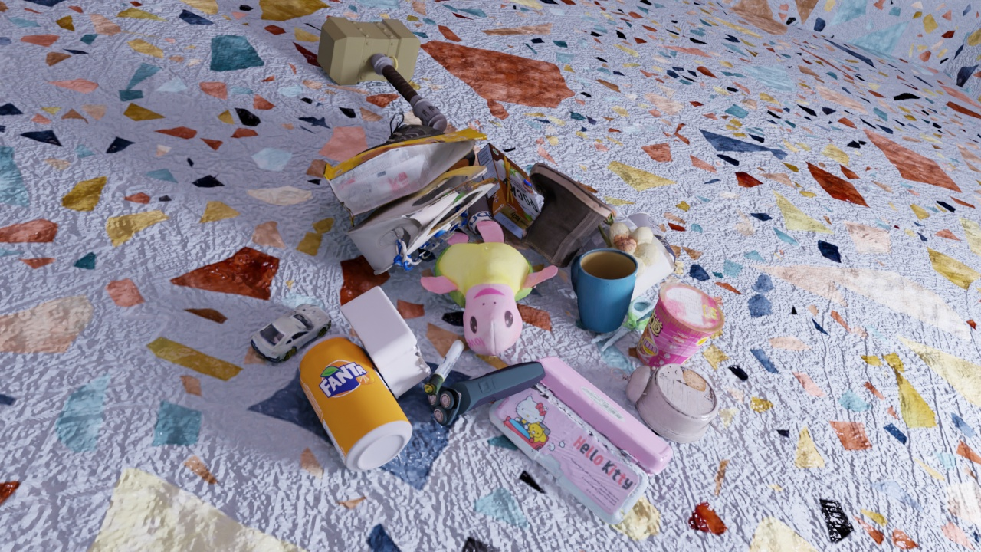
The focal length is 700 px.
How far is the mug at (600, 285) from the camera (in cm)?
103.0
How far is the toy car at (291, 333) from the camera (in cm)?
85.6
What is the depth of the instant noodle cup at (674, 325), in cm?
100.1
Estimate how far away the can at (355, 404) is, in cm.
77.0
